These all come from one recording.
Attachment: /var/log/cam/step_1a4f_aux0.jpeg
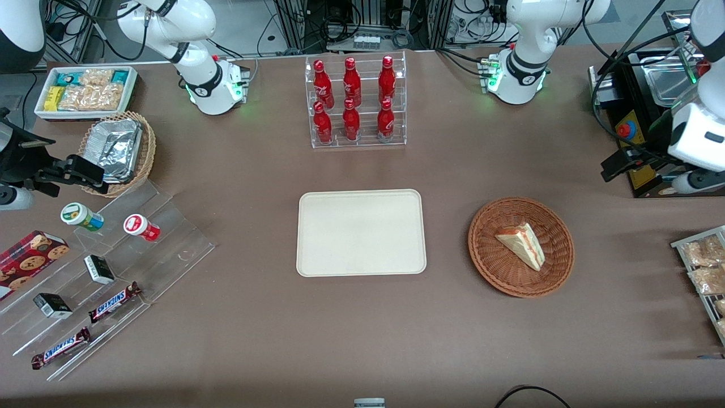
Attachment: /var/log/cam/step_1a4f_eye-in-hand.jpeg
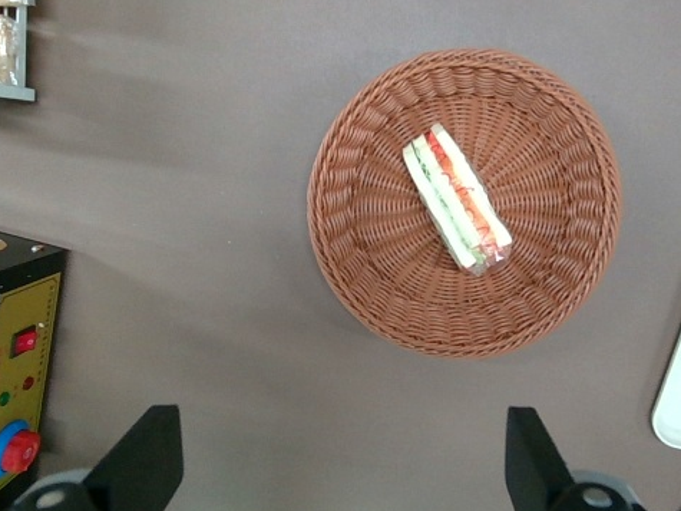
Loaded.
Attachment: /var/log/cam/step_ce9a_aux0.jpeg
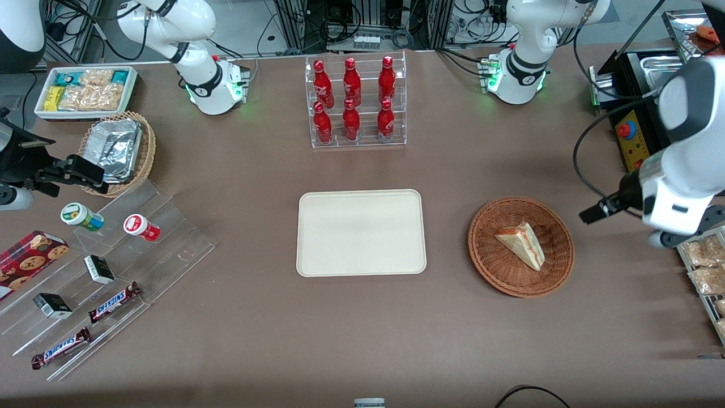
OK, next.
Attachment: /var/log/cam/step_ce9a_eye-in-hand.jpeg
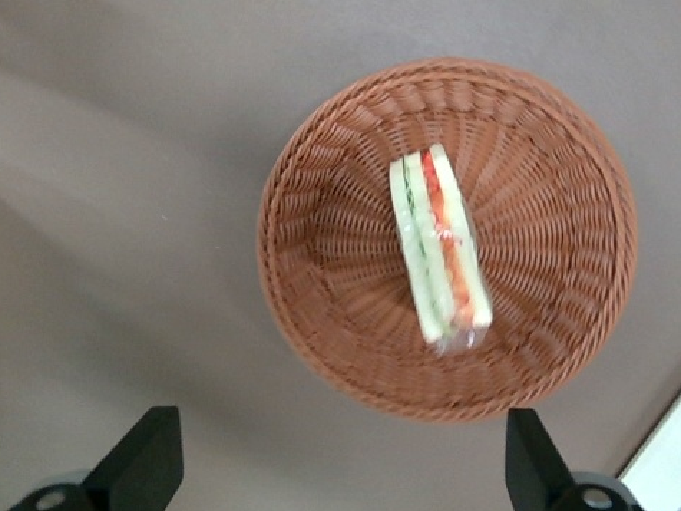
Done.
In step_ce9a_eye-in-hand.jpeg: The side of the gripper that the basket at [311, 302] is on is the left.
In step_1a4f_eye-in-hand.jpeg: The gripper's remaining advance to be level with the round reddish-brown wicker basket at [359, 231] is 16.3 inches.
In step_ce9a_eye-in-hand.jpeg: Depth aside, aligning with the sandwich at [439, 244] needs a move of 1.9 inches to the right and 0.3 inches up.
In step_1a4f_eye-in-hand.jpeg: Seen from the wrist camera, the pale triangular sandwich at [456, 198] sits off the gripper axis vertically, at 1.2 inches up.
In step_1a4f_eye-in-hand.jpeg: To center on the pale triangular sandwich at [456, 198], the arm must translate right.
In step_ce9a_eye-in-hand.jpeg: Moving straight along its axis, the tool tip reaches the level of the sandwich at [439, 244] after 9.2 inches.
